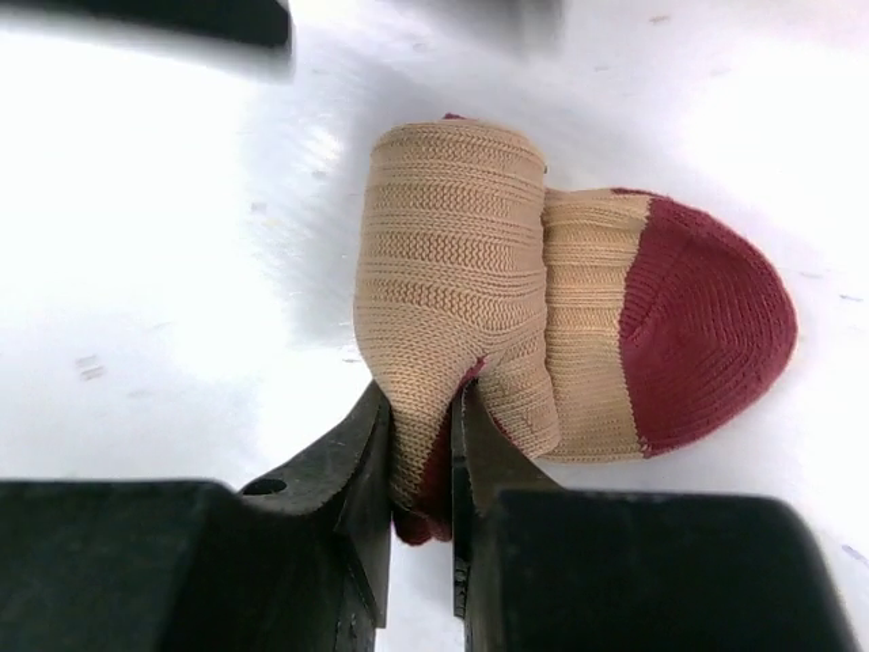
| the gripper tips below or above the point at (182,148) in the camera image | below |
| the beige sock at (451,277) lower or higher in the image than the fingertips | higher |
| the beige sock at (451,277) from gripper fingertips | 4.4 centimeters |
